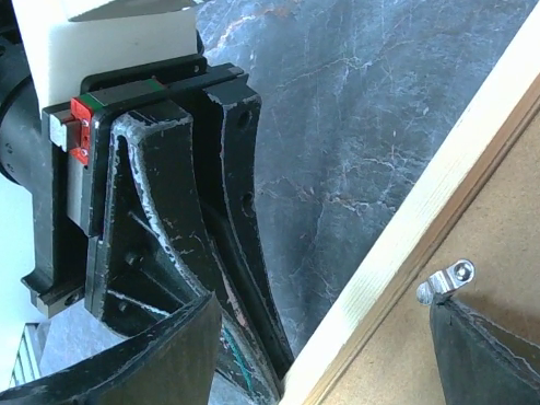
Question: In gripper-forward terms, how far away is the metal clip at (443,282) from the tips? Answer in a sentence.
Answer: Measured along the approach axis, the fingertips are short of the metal clip at (443,282) by 1 cm.

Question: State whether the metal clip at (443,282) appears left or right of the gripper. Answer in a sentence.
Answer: The metal clip at (443,282) is positioned to the gripper's right.

